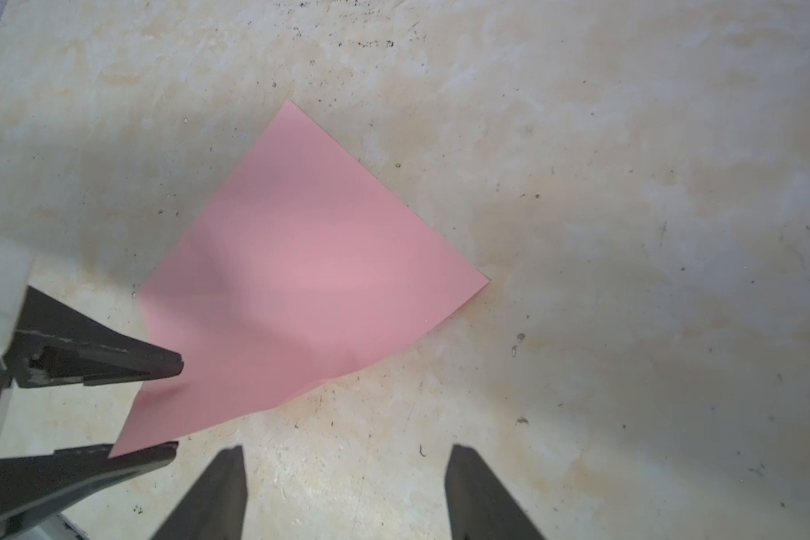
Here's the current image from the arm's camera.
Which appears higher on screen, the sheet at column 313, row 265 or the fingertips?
the sheet at column 313, row 265
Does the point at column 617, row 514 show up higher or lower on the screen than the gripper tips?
lower
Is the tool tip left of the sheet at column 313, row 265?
no
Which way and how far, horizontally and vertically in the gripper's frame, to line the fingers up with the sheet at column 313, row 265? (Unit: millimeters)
24 mm to the left; 37 mm down
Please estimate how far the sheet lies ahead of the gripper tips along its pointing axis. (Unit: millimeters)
149 mm
